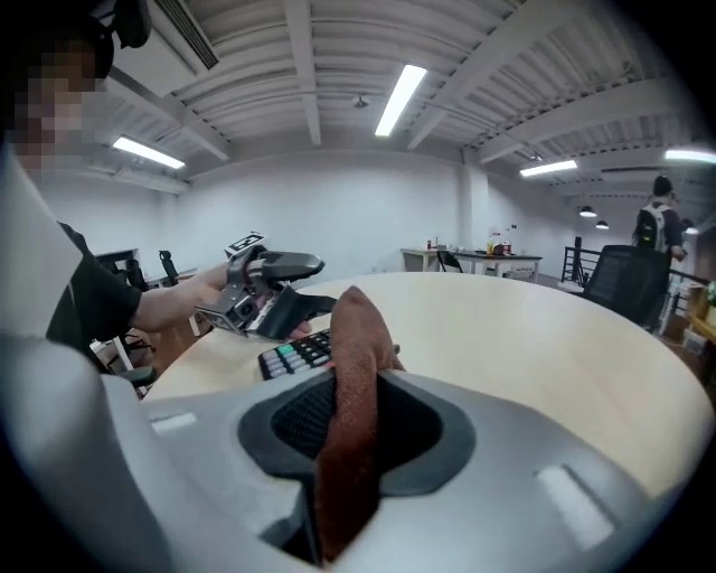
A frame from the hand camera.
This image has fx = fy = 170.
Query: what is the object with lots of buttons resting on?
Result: it's resting on the light wooden table.
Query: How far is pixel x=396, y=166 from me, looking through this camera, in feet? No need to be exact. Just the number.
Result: 10
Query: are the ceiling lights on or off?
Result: they're on
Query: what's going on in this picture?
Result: a gripper is holding something brown and soft-looking over a round table in a white-walled room, with a person and another gripper device on the left.
